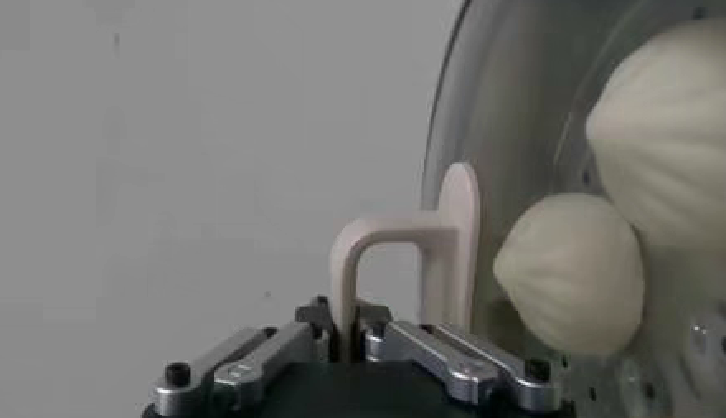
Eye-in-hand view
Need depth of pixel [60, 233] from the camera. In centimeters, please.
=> 47.6
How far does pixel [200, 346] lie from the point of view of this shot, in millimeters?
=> 505
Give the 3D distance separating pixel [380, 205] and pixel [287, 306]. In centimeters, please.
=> 12.8
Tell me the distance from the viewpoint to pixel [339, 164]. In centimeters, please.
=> 49.7
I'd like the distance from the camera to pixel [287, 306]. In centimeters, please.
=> 51.0
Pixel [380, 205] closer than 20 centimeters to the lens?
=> nope
